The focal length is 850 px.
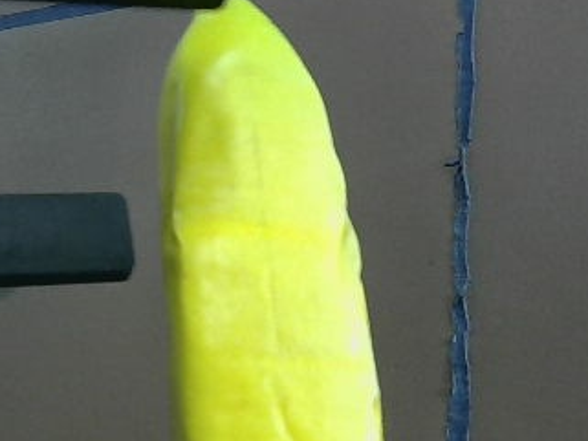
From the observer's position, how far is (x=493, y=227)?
38.1cm

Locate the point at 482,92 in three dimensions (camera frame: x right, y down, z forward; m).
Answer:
(0.085, -0.058, 0.396)

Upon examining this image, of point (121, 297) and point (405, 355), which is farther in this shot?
point (121, 297)

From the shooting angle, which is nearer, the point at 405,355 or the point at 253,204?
the point at 253,204

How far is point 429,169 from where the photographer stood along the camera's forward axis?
15.62 inches

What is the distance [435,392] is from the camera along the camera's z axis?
37.4 centimetres

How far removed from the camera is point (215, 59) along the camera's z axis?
0.456 feet

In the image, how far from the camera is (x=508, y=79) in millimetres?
393

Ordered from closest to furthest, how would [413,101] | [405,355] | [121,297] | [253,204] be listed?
[253,204] → [405,355] → [413,101] → [121,297]

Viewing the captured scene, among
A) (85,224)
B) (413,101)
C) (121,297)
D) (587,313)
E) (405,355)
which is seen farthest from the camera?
(121,297)

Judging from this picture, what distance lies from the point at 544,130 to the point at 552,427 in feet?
0.41

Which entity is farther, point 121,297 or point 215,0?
point 121,297

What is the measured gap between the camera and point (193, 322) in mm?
123

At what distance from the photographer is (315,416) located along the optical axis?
0.12 meters

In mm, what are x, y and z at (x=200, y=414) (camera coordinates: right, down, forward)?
(-13, 28, 120)

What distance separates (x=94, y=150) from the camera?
0.47 metres

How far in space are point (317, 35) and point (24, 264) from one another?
0.860 feet

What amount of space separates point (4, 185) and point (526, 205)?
0.972ft

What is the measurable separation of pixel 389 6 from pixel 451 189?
0.10 metres

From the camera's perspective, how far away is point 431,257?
38.8cm

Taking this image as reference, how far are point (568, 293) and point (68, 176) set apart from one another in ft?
0.89

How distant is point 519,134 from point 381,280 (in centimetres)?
8.8

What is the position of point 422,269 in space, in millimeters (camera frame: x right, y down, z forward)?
(57, 22, 388)
